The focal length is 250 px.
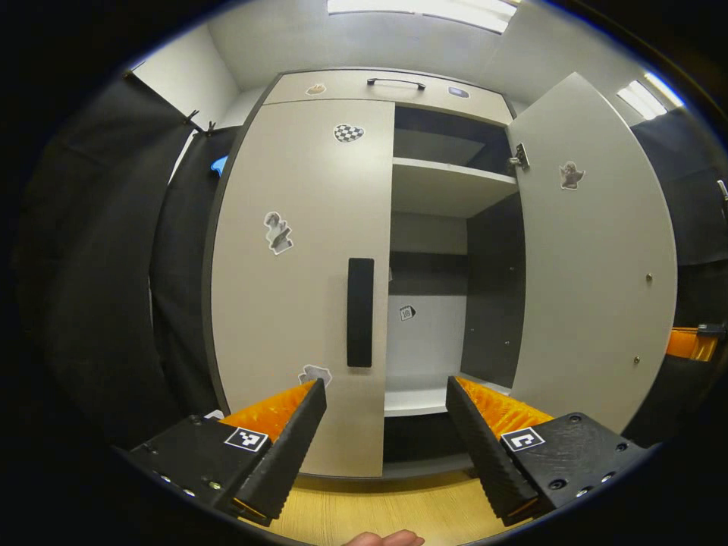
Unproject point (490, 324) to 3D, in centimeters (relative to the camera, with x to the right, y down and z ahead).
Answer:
(26.8, 12.7, 45.8)

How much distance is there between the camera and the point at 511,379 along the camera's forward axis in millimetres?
343

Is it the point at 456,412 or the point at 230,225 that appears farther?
the point at 230,225

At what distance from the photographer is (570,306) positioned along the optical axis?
225 mm

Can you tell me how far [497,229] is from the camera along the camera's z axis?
44.0 cm

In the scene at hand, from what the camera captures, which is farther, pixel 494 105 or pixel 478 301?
pixel 478 301

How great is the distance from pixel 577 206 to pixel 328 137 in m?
0.36

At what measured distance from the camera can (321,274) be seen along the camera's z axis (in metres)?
0.30

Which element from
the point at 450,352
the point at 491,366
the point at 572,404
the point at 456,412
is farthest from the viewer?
the point at 450,352

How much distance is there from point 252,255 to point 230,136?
0.83 metres

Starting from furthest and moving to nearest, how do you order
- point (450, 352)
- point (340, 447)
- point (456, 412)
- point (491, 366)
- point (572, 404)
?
point (450, 352)
point (491, 366)
point (340, 447)
point (572, 404)
point (456, 412)

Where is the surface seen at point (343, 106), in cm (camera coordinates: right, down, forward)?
(-4.5, -31.7, 31.7)

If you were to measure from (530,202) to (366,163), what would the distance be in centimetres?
26.3

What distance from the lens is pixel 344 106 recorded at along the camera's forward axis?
1.040 ft

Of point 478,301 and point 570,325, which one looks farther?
point 478,301

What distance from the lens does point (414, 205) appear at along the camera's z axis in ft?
1.71

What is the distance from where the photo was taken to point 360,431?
0.953 feet

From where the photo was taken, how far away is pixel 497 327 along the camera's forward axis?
0.43 meters

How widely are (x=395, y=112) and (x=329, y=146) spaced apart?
0.541 feet

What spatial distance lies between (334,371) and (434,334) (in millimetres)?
380

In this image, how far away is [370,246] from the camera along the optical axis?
0.991 ft

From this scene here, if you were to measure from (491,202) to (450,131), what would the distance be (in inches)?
7.60

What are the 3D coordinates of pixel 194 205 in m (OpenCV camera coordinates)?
(-0.587, -0.257, 0.650)
